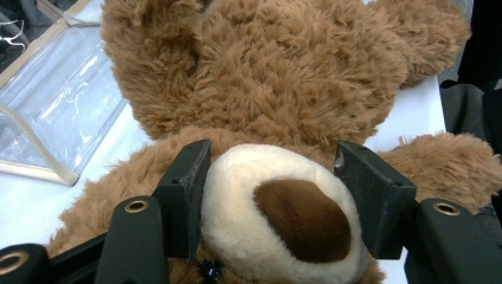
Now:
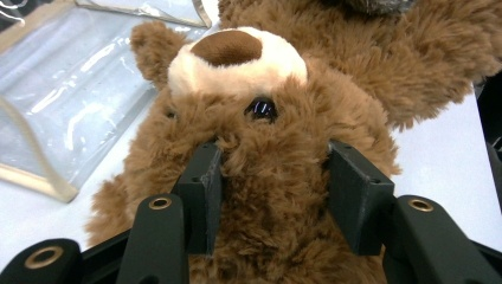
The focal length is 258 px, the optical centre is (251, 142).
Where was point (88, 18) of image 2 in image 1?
[79, 35]
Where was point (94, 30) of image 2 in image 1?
[84, 44]
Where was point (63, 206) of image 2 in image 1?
[67, 189]
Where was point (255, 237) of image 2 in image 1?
hidden
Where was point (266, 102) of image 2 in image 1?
moved
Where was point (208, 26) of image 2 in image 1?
hidden
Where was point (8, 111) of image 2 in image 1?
[22, 123]
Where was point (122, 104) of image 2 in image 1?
[110, 102]
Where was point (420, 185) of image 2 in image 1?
hidden
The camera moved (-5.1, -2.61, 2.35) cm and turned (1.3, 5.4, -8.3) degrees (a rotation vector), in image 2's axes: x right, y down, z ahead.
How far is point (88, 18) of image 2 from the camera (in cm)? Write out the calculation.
Match in image 1: (79, 35)
Lens distortion: small
Corrected for the turn = (79, 35) rotated by (-1.3, -5.4, 8.3) degrees = (62, 8)
Parallax in x = 62 − 88 = -26 px
Pixels from centre = 62 − 251 = -189 px
Depth = (focal length × move right − pixels from centre × move ahead) ÷ parallax = (258 × (-5.1) − (-189) × 2.35) ÷ (-26) = (-1315.8 − (-444.15)) ÷ (-26) = -871.65 ÷ (-26) = 33.5 cm
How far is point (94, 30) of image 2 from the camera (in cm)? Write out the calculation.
Match in image 1: (84, 44)
Lens distortion: small
Corrected for the turn = (84, 44) rotated by (-1.3, -5.4, 8.3) degrees = (66, 18)
Parallax in x = 66 − 94 = -28 px
Pixels from centre = 66 − 251 = -185 px
Depth = (focal length × move right − pixels from centre × move ahead) ÷ parallax = (258 × (-5.1) − (-185) × 2.35) ÷ (-28) = (-1315.8 − (-434.75)) ÷ (-28) = -881.05 ÷ (-28) = 31.5 cm
